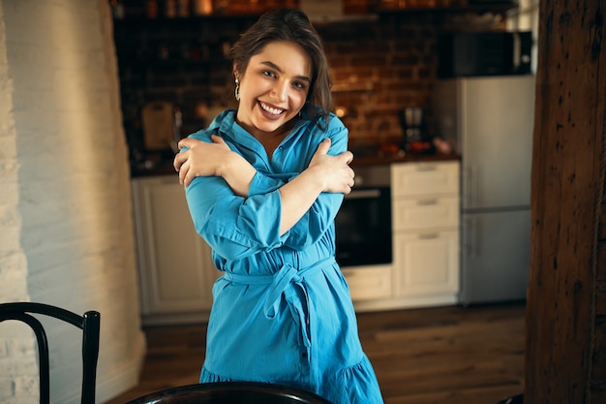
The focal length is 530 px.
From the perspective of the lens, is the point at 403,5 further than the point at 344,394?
Yes

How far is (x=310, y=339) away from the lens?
1.12 meters

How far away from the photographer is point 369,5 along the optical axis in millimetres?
3869

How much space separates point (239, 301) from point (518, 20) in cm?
371

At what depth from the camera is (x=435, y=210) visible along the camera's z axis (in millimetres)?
3438

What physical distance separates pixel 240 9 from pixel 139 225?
66.6 inches

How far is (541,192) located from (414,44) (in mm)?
2680

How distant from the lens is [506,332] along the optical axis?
3.12 m

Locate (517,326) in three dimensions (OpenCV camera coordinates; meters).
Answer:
(1.30, 0.76, 3.20)

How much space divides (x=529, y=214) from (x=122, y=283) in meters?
2.56

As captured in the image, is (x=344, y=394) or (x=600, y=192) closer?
(x=344, y=394)

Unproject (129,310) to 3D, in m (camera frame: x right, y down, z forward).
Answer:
(-0.90, 0.56, 2.74)

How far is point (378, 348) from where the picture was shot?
9.80ft

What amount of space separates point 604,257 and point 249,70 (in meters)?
1.12

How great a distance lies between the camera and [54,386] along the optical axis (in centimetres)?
226

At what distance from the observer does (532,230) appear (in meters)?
1.58

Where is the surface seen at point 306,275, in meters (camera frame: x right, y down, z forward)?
(0.01, 0.16, 1.16)

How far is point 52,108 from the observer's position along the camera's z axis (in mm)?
2164

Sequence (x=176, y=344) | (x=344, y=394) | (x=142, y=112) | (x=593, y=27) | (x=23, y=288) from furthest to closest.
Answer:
1. (x=142, y=112)
2. (x=176, y=344)
3. (x=23, y=288)
4. (x=593, y=27)
5. (x=344, y=394)

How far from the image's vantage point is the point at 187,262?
336 centimetres

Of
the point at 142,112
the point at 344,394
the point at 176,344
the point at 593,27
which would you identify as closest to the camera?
the point at 344,394

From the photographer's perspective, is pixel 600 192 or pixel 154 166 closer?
pixel 600 192

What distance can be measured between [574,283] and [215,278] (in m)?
2.34
